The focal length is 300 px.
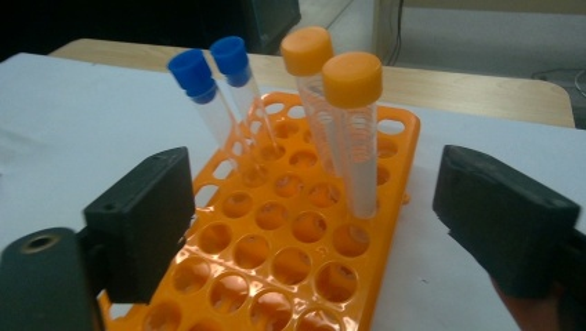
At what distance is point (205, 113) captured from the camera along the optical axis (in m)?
0.143

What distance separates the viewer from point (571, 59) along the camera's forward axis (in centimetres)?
137.9

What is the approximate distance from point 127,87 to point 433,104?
373 mm

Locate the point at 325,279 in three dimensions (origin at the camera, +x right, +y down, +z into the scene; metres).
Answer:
(0.015, 0.054, 0.141)

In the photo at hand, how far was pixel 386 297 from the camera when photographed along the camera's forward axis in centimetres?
17.5

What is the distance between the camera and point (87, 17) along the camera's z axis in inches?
37.12

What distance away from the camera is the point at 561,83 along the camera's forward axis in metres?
1.281

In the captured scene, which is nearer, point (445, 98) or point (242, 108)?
point (242, 108)

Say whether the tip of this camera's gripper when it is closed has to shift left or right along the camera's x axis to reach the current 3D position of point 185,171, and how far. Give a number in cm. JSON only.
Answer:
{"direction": "left", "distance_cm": 4.0}

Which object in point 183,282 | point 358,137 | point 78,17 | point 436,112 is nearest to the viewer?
point 358,137

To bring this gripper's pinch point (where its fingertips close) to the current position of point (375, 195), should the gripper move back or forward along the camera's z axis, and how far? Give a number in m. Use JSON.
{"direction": "forward", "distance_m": 0.036}

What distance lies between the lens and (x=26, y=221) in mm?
255

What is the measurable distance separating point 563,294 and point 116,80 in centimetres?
48.0

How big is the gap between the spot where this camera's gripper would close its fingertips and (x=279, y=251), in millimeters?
55

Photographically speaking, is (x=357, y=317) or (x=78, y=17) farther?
(x=78, y=17)

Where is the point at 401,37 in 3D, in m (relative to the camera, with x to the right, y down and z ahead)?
(0.625, -0.733, 1.717)

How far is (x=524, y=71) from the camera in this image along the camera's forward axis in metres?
1.373

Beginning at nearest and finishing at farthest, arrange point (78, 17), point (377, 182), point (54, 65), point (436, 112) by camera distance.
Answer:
point (377, 182), point (436, 112), point (54, 65), point (78, 17)

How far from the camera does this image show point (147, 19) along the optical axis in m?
1.121

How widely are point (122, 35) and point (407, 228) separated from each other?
119.8 centimetres

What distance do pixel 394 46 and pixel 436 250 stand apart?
1.450 m

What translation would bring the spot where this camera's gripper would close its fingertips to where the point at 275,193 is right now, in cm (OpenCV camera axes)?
(-1.9, 1.0, 6.4)

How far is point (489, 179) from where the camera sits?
73 millimetres

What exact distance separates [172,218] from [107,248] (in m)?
0.019

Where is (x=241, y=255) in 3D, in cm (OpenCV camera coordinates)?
(-2.6, 4.6, 15.3)

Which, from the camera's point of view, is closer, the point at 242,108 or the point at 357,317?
the point at 357,317

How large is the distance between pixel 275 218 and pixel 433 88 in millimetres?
258
